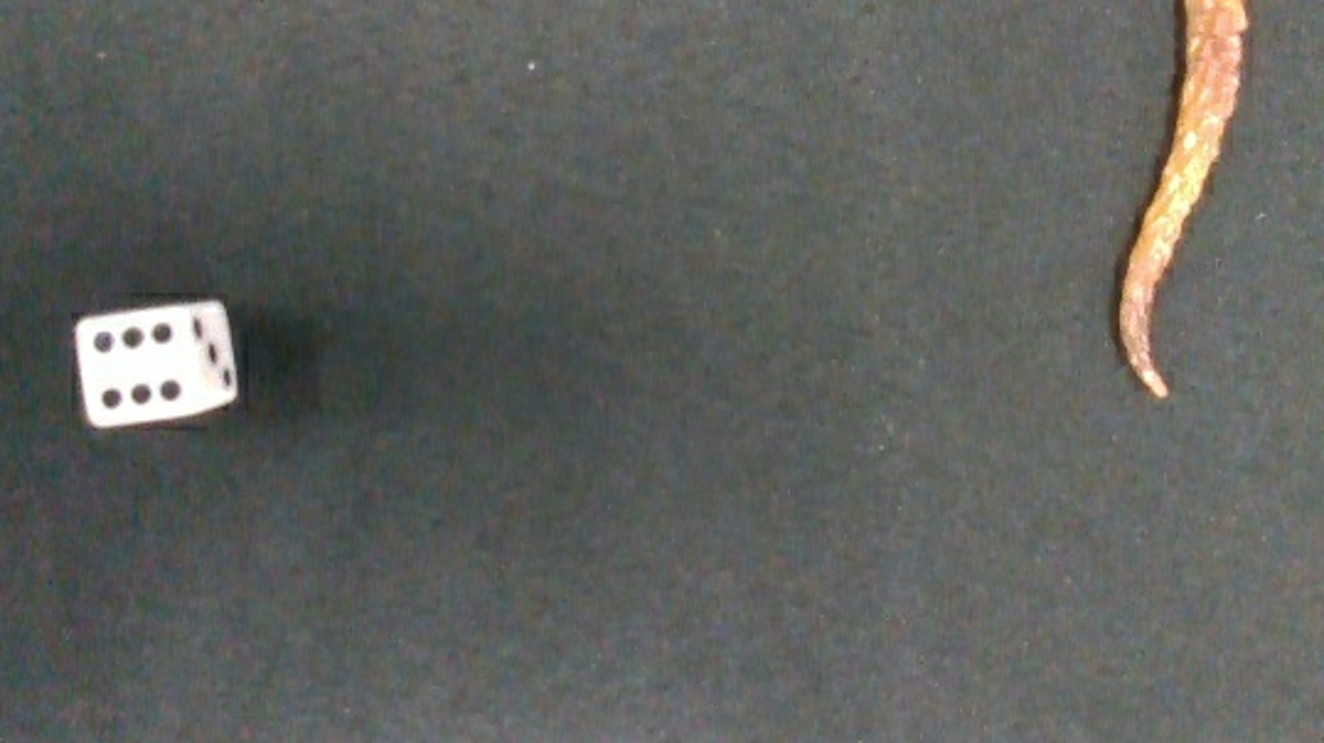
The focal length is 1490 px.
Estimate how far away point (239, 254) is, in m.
0.231
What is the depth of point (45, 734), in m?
0.233
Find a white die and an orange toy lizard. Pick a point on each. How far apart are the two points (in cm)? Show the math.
White die: at (153, 362), depth ≈ 21.5 cm
Orange toy lizard: at (1216, 18), depth ≈ 22.4 cm
Gap in the image plane ≈ 16.2 cm
Depth gap = 22.4 − 21.5 = 0.9 cm
Total distance = √(gap in the image plane² + depth gap²) = √(16.2² + 0.9²) = 16.2 cm
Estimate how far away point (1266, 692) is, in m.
0.229
